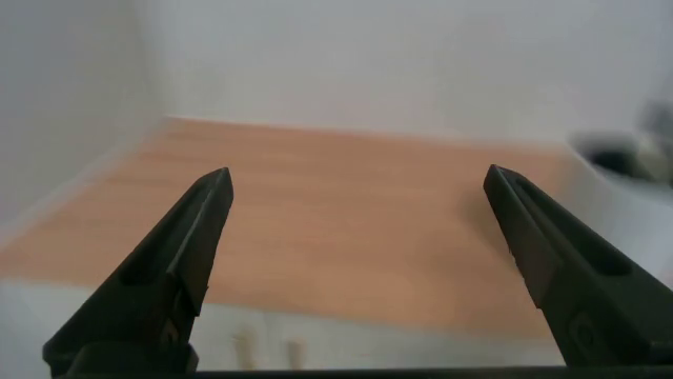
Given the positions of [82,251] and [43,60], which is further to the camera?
[43,60]

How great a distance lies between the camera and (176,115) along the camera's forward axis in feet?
3.136

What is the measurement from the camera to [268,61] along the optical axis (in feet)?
2.816

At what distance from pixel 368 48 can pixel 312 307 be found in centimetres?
64.7

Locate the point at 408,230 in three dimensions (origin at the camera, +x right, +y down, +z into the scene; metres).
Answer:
(0.122, 0.058, 0.579)

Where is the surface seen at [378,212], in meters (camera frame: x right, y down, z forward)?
(0.075, 0.030, 0.618)

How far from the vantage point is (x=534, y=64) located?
829 mm

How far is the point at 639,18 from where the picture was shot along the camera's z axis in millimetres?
760

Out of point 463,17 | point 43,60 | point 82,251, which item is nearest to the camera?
point 82,251

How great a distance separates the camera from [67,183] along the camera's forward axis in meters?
0.651

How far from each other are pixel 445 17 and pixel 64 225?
0.870m

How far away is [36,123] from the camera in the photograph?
0.612 meters

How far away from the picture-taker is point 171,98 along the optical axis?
3.049ft

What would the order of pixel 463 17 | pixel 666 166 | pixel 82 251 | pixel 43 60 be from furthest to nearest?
pixel 463 17
pixel 43 60
pixel 82 251
pixel 666 166

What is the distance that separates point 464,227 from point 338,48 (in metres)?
0.529

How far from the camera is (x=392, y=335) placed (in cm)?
46.5

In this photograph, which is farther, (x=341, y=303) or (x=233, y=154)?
(x=233, y=154)

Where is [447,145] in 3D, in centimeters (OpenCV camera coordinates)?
(28.5, -12.8, 87.4)

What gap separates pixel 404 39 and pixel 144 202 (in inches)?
26.47

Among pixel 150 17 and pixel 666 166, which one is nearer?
pixel 666 166

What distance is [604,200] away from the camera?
37.7 cm

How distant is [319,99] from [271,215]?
43.6cm

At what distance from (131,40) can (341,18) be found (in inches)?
20.59
